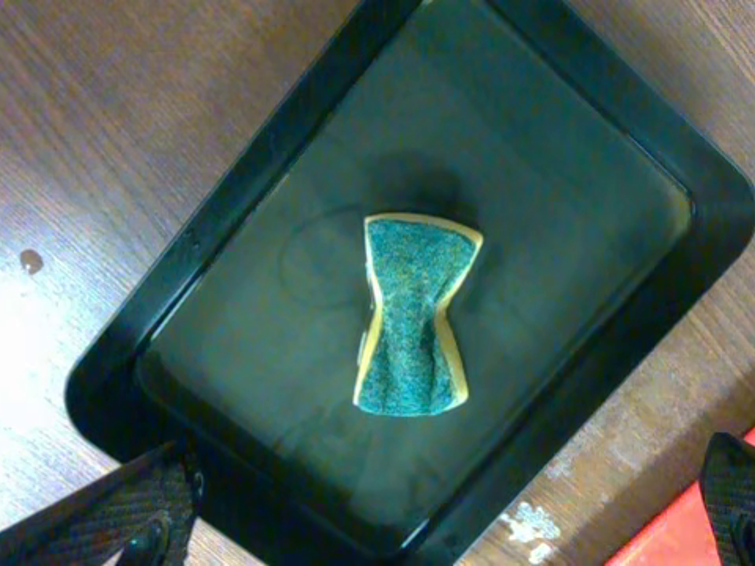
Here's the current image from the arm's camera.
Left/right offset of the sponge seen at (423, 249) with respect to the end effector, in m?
Left by 0.013 m.
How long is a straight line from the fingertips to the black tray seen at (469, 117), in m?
Roughly 0.189 m.
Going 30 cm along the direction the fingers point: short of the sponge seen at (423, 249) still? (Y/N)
N.
